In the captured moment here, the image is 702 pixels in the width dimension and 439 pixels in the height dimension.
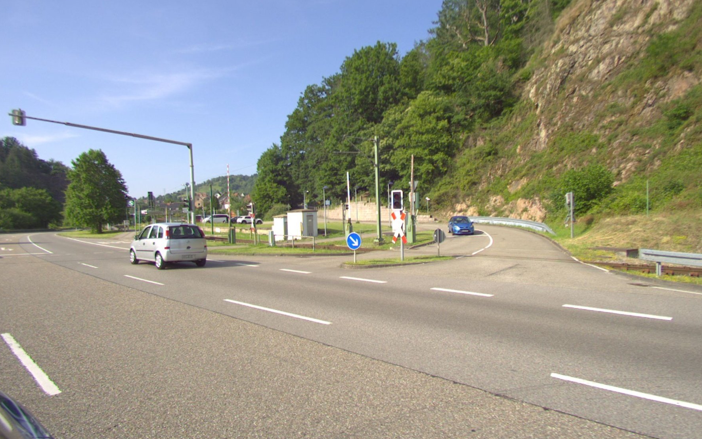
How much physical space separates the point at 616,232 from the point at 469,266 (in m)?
11.7

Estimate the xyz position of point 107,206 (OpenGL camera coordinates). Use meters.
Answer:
(-43.68, 2.23, -69.72)

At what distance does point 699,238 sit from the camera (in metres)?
17.8

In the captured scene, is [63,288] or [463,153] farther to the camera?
[463,153]

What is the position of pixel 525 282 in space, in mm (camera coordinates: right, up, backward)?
(4430, -1566, -10165)

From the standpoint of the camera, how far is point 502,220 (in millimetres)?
38634

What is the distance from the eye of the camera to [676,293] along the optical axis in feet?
28.2

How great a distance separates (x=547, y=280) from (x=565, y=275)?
1.63 meters

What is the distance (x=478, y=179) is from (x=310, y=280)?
43944mm

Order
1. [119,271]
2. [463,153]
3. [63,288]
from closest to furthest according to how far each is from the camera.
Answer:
[63,288] < [119,271] < [463,153]

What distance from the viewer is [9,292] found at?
8.10 m

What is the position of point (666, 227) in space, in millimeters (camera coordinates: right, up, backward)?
(15028, -349, -19283)

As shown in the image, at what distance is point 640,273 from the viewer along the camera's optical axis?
1132 centimetres

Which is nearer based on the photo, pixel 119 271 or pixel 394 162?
pixel 119 271

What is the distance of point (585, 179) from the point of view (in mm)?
26807

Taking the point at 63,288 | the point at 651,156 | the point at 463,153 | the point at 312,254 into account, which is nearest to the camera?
the point at 63,288

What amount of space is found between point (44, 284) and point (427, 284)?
9.16 m

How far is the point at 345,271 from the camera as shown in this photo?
12.2 m

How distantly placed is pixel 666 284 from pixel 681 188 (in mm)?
16222

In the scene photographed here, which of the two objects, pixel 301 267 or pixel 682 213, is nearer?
pixel 301 267

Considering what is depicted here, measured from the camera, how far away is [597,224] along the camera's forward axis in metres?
23.1

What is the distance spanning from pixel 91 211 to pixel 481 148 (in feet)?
213

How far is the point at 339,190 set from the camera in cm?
7775
